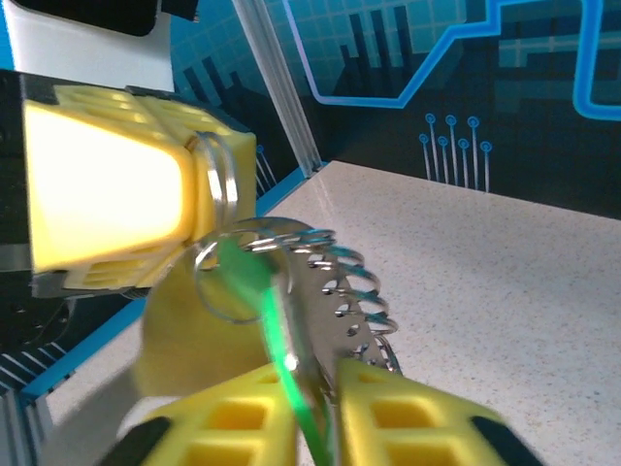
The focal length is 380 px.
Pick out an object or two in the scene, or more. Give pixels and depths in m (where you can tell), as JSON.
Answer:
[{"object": "small ring", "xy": [221, 175]}, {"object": "chain", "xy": [354, 286]}, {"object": "green-headed key", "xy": [254, 282], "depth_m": 0.086}]

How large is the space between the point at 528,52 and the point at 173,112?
19.77 inches

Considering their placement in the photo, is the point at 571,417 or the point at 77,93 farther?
the point at 571,417

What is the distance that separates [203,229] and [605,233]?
584 millimetres

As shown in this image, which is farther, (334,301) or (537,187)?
(537,187)

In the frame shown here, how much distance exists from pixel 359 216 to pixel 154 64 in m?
0.566

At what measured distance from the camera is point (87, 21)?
12.3 centimetres

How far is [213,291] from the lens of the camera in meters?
0.089

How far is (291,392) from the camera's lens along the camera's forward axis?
7.2 cm

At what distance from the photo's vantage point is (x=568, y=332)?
1.358 ft

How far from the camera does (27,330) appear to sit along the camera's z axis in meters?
0.200

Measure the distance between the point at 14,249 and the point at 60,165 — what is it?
74mm

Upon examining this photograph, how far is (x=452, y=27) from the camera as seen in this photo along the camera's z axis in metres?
0.503

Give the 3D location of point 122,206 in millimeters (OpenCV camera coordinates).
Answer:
(-35, -6, 71)

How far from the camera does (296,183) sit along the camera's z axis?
0.879 m

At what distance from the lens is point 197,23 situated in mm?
680

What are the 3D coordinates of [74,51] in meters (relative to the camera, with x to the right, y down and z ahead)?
(-0.080, -0.063, 0.127)

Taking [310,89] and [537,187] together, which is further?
[310,89]
